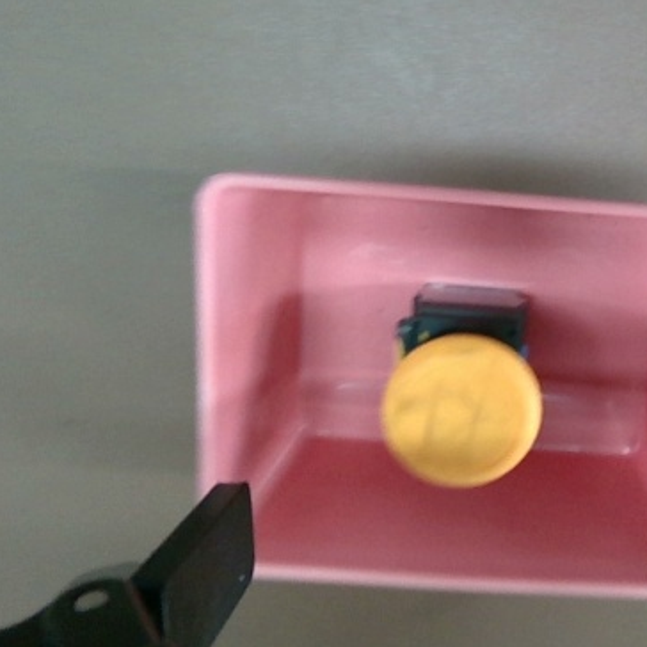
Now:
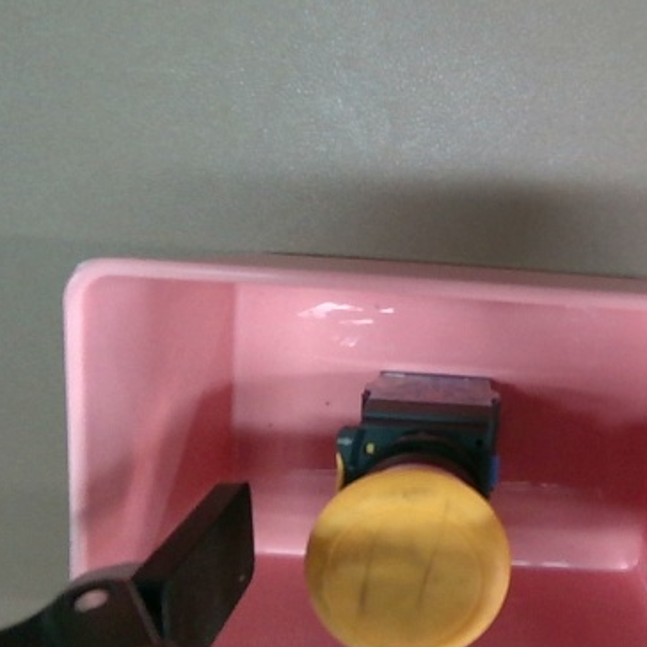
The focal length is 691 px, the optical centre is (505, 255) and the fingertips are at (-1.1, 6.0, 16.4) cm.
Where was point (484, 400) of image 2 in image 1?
[514, 303]
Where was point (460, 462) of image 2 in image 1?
[500, 338]
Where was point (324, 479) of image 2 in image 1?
[378, 374]
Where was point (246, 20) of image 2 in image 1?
out of view
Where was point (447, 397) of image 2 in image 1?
[483, 301]
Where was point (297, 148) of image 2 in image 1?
[356, 94]
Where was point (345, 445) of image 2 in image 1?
[405, 332]
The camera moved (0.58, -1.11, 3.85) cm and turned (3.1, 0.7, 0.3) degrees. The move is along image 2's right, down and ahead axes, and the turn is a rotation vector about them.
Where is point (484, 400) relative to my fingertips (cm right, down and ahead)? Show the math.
Match in image 1: (514, 303)
Lens distortion: small
Without the rotation = (514, 303) rotated by (-3.1, -0.7, -0.3) degrees = (506, 341)
Shift in y = 341 - 400 = -59 px
Pixels from centre = 341 - 255 = 86 px
Depth = (focal length · move down - pixels from centre · move ahead) / shift = (691 · (-1.11) - 86 · 3.85) / (-59) = (-767.01 - 331.1) / (-59) = -1098.11 / (-59) = 18.6 cm
Right of the camera = (x - centre x) · depth / focal length = (484 - 505) · 18.6 / 691 = -0.6 cm
Down from the camera = (y - centre y) · depth / focal length = (400 - 255) · 18.6 / 691 = 3.9 cm
From the fingertips = (right, down, depth) - fingertips = (-0.6, 3.9, 18.6) - (-1.1, 6.0, 16.4) = (0.5, -2.1, 2.2) cm
Would the fingertips close on that exact spot? no
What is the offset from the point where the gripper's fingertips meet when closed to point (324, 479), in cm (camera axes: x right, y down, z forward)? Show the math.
Match in image 1: (378, 374)
Lens distortion: small
Without the rotation = (378, 374) rotated by (-3.1, -0.7, -0.3) degrees = (369, 414)
Shift in y = 414 - 479 = -65 px
Pixels from centre = 414 - 255 = 159 px
Depth = (focal length · move down - pixels from centre · move ahead) / shift = (691 · (-1.11) - 159 · 3.85) / (-65) = (-767.01 - 612.15) / (-65) = -1379.16 / (-65) = 21.2 cm
Right of the camera = (x - centre x) · depth / focal length = (324 - 505) · 21.2 / 691 = -5.6 cm
Down from the camera = (y - centre y) · depth / focal length = (479 - 255) · 21.2 / 691 = 6.9 cm
From the fingertips = (right, down, depth) - fingertips = (-5.6, 6.9, 21.2) - (-1.1, 6.0, 16.4) = (-4.5, 0.9, 4.8) cm
Would the fingertips close on that exact spot? no
